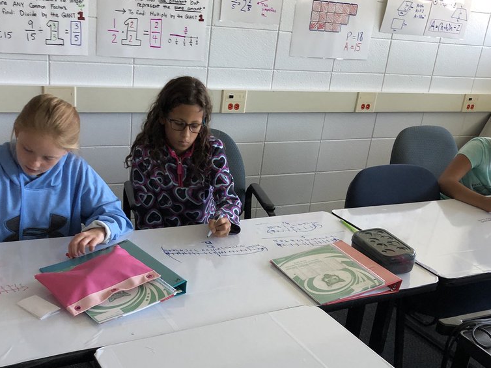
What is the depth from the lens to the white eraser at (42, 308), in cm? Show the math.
Opposite edges: (17, 304), (60, 309)
True size parallel to the image plane ≈ 9.4 cm
Apparent size = √((60 − 17)² + (309 − 304)²) = 43 px
Focal length ≈ 590 px
Depth = focal length × true size ÷ apparent size = 590 × 9.4 ÷ 43 = 129.0 cm
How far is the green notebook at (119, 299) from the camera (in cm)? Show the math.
Opposite edges: (39, 269), (186, 291)
True size parallel to the image plane ≈ 35.2 cm
Apparent size = √((186 − 39)² + (291 − 269)²) = 149 px
Depth = focal length × true size ÷ apparent size = 590 × 35.2 ÷ 149 = 139.4 cm
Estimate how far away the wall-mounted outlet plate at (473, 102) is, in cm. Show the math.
Opposite edges: (462, 111), (482, 95)
True size parallel to the image plane ≈ 15.5 cm
Apparent size = √((482 − 462)² + (111 − 95)²) = 26 px
Depth = focal length × true size ÷ apparent size = 590 × 15.5 ÷ 26 = 351.7 cm
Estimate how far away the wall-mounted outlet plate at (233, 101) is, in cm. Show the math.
Opposite edges: (220, 101), (246, 101)
True size parallel to the image plane ≈ 12.0 cm
Apparent size = 246 − 220 = 26 px
Depth = focal length × true size ÷ apparent size = 590 × 12.0 ÷ 26 = 272.3 cm
